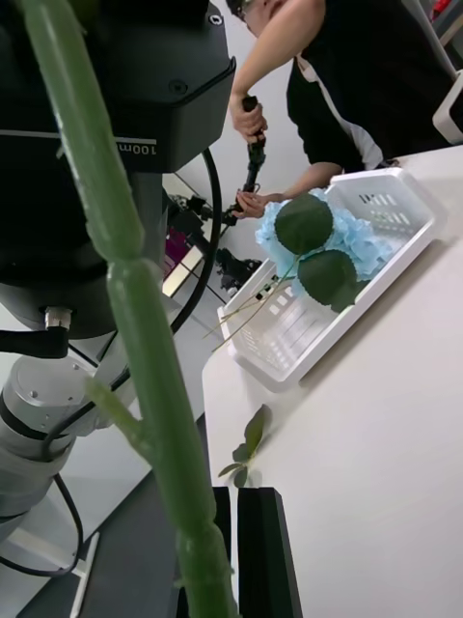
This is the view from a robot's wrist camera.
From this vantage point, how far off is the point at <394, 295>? I'd estimate 55.9 centimeters.
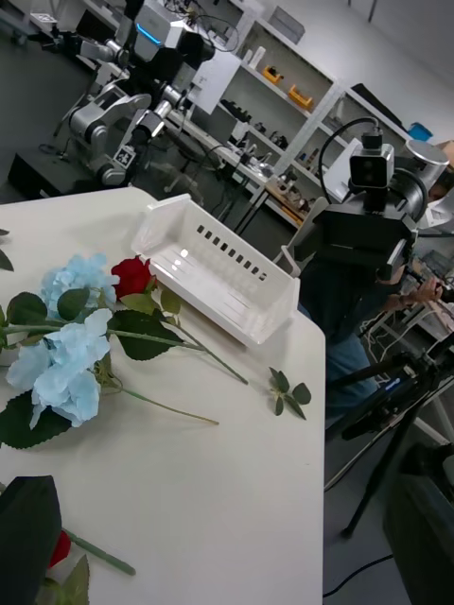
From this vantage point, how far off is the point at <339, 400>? I'd estimate 160.1 centimeters.
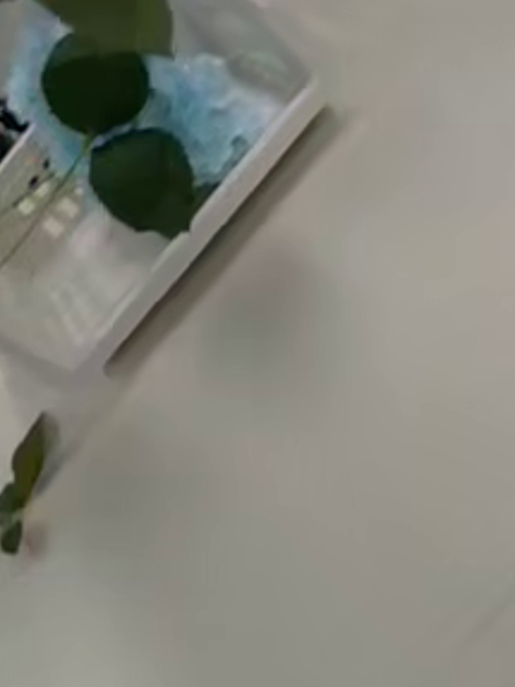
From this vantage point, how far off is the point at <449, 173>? I'd estimate 67.4 centimeters.
